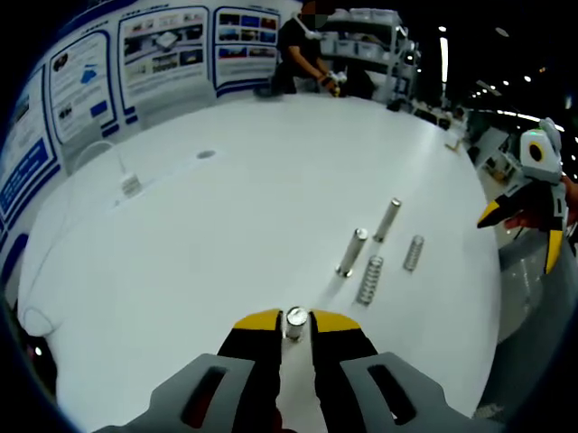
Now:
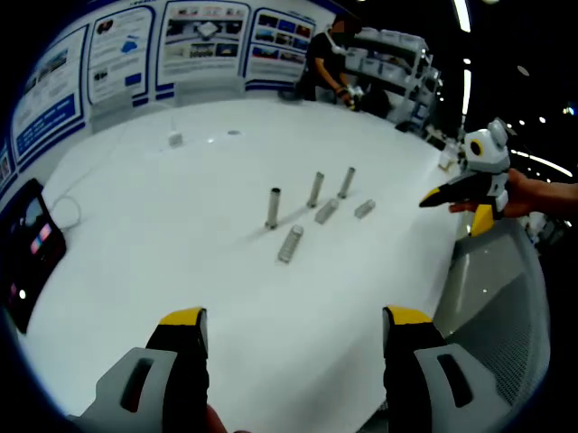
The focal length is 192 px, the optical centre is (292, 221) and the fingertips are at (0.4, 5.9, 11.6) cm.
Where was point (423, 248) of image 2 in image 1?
[480, 271]
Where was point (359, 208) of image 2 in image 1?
[409, 256]
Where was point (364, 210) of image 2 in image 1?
[414, 255]
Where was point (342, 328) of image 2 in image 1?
out of view
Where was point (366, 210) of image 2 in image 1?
[416, 254]
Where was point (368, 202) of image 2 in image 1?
[415, 239]
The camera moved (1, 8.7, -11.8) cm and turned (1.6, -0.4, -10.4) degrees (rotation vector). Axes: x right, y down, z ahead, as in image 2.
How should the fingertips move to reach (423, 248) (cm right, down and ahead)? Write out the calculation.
In image 1: (480, 271)
Lens distortion: too large to triangulate
Depth ≈ 27.0 cm
Right of the camera ≈ 22.3 cm
Down from the camera ≈ 4.7 cm
Offset = (right, down, depth) − fingertips = (22.3, 4.7, 27.0) − (0.4, 5.9, 11.6) = (21.9, -1.2, 15.4) cm
If I closed now, would that point be between the fingertips? no
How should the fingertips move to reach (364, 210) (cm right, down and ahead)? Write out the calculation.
In image 1: (414, 255)
Lens distortion: too large to triangulate
Depth ≈ 29.7 cm
Right of the camera ≈ 11.7 cm
Down from the camera ≈ -1.7 cm
Offset = (right, down, depth) − fingertips = (11.7, -1.7, 29.7) − (0.4, 5.9, 11.6) = (11.3, -7.6, 18.1) cm
If I closed now, would that point be between the fingertips? no
